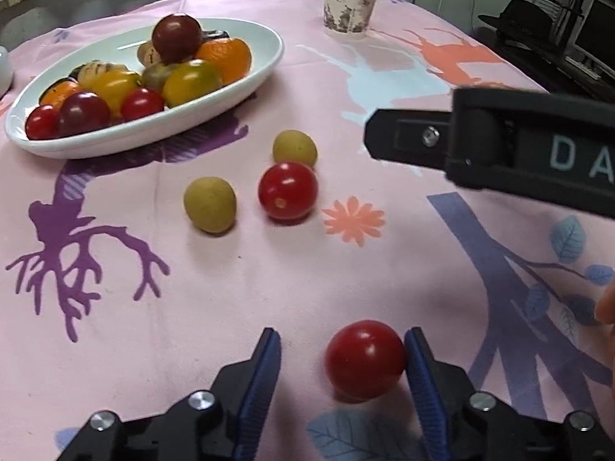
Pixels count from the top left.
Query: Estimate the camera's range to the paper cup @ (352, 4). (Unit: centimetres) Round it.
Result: ~32 centimetres
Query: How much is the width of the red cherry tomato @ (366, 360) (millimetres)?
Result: ~29 millimetres
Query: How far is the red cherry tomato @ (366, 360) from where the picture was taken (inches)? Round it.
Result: ~4 inches
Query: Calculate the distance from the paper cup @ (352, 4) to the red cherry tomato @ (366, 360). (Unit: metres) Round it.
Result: ~0.38 metres
